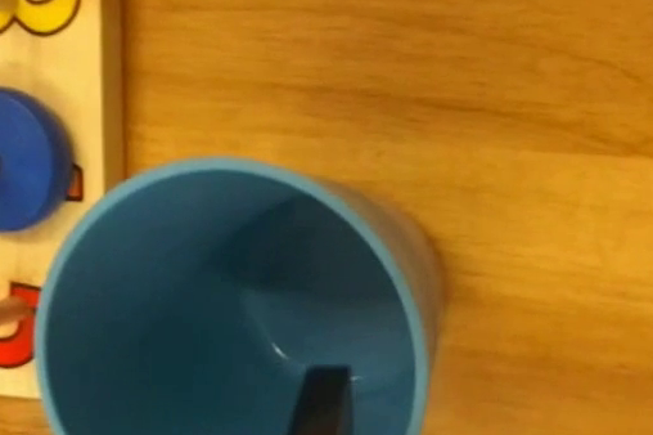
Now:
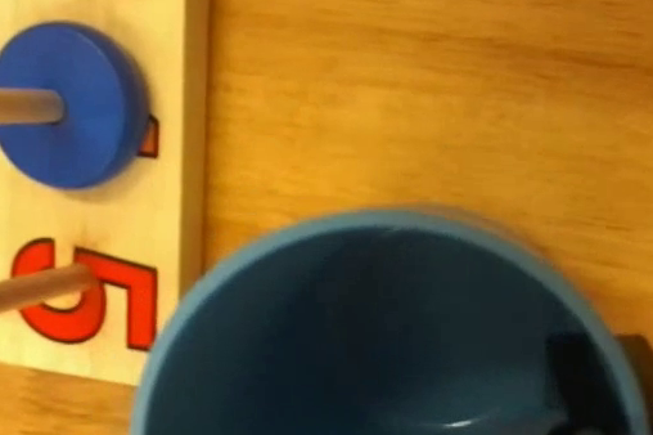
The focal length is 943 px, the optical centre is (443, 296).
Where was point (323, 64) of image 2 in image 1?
[224, 115]
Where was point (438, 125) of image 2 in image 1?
[326, 163]
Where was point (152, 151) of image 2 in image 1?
[77, 195]
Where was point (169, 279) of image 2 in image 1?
hidden
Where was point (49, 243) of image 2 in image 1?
out of view
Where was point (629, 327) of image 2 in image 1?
[494, 326]
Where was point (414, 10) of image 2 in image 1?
[300, 68]
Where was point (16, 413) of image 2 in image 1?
out of view
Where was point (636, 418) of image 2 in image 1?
on the gripper
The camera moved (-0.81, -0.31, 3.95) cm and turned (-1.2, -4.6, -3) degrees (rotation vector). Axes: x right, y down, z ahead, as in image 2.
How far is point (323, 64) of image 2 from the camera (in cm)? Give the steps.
Same point in image 1: (224, 115)
Lens distortion: small
Without the rotation = (224, 115) rotated by (1.2, 4.6, 3) degrees = (312, 88)
Disparity in y = 88 - 64 = 24 px
Pixels from centre = 88 - 296 = -208 px
Depth = (focal length × move down - pixels from centre × move ahead) / disparity = (943 × (-0.31) - (-208) × 3.95) / 24 = (-292.33 - (-821.6)) / 24 = 529.27 / 24 = 22.1 cm
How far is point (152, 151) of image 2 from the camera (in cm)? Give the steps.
Same point in image 1: (77, 195)
Lens distortion: small
Without the rotation = (77, 195) rotated by (1.2, 4.6, 3) degrees = (167, 161)
Disparity in x = 167 - 152 = 15 px
Pixels from centre = 167 - 443 = -276 px
Depth = (focal length × move right - pixels from centre × move ahead) / disparity = (943 × (-0.81) - (-276) × 3.95) / 15 = (-763.83 - (-1090.2)) / 15 = 326.37 / 15 = 21.8 cm
